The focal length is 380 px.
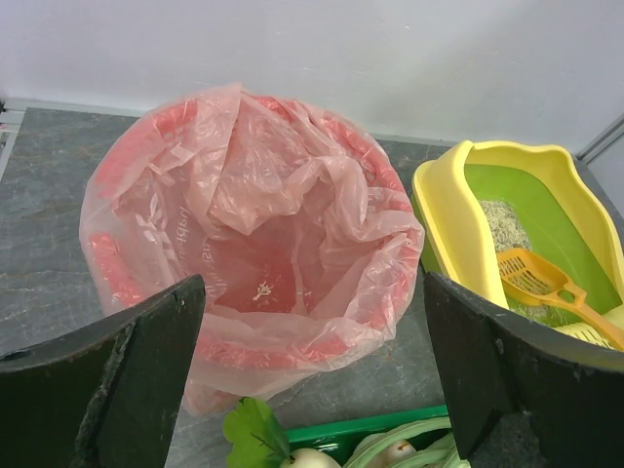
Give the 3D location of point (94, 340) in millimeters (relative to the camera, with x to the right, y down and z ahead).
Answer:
(-50, 24, 85)

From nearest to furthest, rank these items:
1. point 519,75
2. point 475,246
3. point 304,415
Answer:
point 304,415
point 475,246
point 519,75

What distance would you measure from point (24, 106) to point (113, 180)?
1.435 ft

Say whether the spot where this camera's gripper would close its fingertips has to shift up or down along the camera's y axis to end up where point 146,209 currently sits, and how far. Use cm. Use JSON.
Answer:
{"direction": "up", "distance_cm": 4.0}

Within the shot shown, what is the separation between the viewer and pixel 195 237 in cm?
38.3

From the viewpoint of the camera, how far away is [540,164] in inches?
24.22

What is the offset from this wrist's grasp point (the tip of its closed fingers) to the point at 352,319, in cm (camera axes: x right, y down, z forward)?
(2.6, 3.7, 10.9)

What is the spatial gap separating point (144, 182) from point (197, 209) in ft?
0.195

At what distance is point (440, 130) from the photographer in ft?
2.562

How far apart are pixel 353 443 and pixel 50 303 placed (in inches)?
14.17

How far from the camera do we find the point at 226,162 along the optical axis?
339 mm

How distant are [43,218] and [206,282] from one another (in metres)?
0.263

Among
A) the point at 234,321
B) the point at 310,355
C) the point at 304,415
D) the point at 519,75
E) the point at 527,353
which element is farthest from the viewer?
the point at 519,75

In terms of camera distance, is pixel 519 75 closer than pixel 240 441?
No

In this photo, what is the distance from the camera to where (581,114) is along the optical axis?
809mm

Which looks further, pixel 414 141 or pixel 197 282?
pixel 414 141

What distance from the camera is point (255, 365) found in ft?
0.752

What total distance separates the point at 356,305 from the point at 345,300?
0.053 ft

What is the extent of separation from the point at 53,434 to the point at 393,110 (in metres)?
0.730

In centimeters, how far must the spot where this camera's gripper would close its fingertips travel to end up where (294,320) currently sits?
15.3

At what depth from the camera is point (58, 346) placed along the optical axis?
0.270 ft

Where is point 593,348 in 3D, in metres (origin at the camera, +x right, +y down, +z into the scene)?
(0.054, 0.022, 0.074)

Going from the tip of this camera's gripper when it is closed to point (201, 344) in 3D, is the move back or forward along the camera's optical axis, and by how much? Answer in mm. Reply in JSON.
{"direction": "forward", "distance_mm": 77}

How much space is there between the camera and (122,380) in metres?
0.089

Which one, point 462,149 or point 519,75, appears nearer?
point 462,149

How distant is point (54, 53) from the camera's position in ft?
1.744

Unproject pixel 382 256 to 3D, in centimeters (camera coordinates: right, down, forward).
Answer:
(5.0, 1.7, 29.6)
